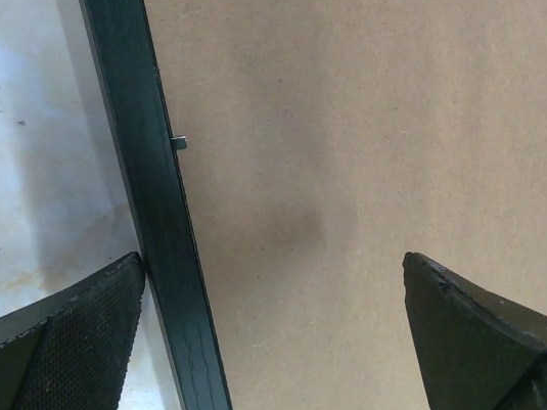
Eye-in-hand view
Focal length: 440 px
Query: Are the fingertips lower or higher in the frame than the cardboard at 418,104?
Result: lower
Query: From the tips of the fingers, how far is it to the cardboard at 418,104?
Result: approximately 96 mm
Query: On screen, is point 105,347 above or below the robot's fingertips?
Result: below
